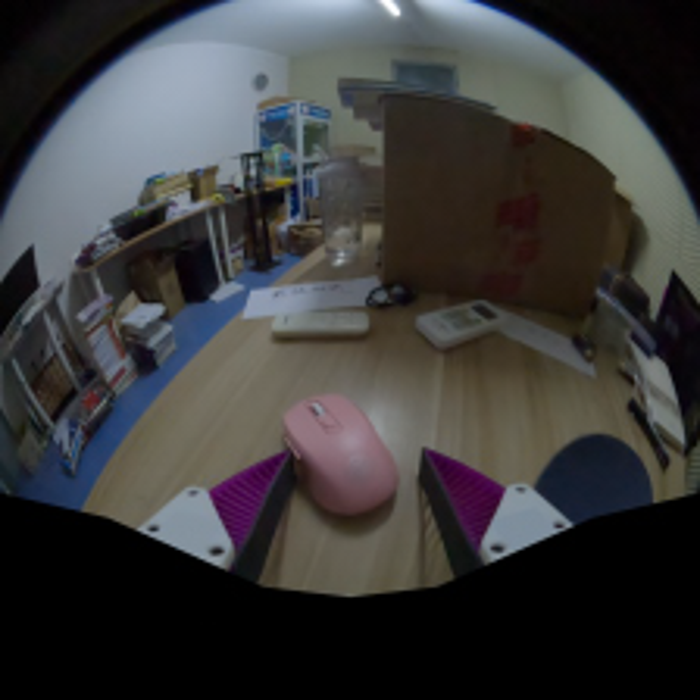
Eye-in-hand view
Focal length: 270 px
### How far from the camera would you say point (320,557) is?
Approx. 0.139 meters

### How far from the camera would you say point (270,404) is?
Approx. 0.248 meters

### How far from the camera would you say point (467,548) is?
Approx. 0.069 meters

